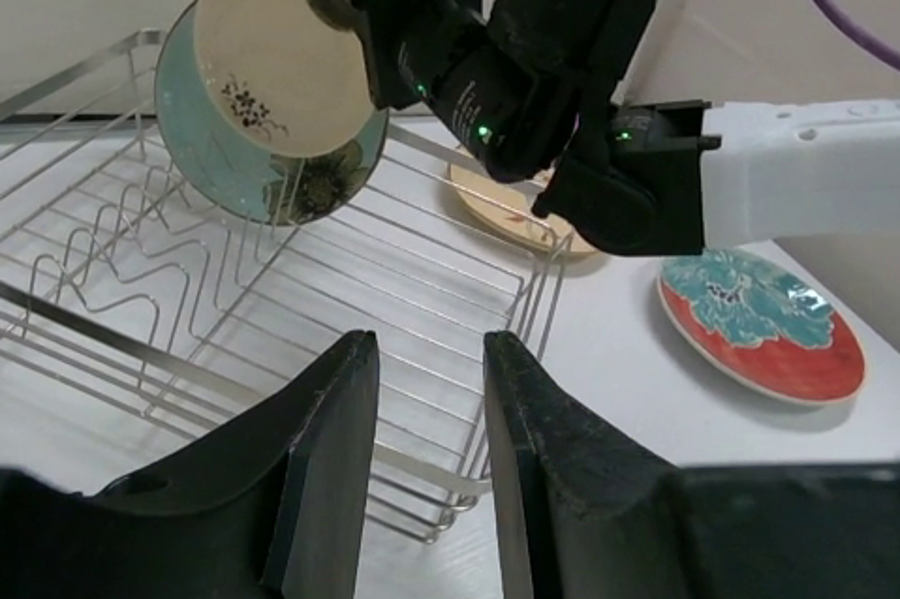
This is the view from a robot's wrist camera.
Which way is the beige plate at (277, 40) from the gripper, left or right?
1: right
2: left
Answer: 2
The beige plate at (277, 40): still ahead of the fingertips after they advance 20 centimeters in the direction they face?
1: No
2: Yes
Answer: 2
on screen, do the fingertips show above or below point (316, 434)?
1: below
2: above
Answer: 2
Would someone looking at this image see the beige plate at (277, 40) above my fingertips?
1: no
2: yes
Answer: 2
